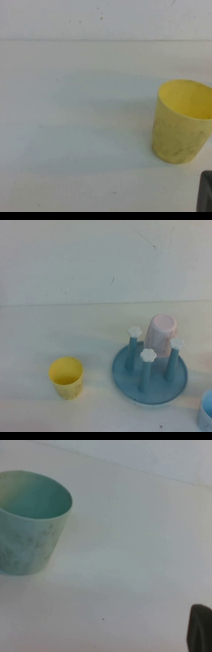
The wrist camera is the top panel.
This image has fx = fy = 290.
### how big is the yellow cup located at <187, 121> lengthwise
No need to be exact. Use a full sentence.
The longest measurement of the yellow cup located at <187, 121> is around 4 inches.

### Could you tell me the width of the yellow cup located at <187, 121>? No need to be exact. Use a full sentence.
A gripper closing on the yellow cup located at <187, 121> needs an opening of about 3 inches.

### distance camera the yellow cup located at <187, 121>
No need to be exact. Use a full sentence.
Looking through the camera, the yellow cup located at <187, 121> is about 12 inches away.

